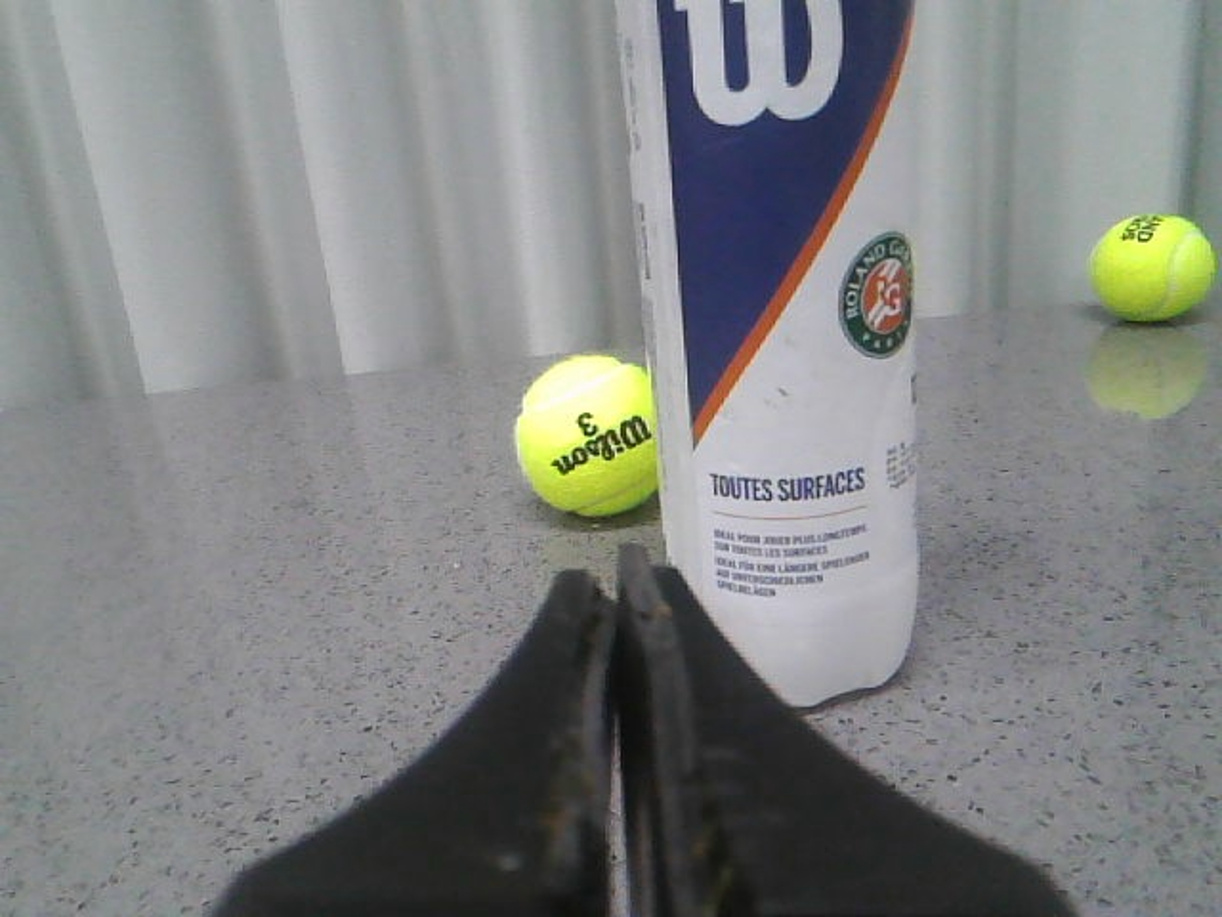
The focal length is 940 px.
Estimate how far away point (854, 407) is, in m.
0.231
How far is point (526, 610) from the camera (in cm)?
32.5
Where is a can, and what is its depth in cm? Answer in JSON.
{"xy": [770, 106], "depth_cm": 20.5}
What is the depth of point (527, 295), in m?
0.646
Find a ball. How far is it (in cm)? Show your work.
Position in the image: (587, 421)
Edges: (581, 355), (589, 514)
Size in pixels = sqrt((589 - 581)**2 + (514 - 355)**2) = 159 px
Actual size ~ 6.4 cm
Depth = focal length * actual size / size in pixels = 940 * 6.4 / 159 = 37.8 cm
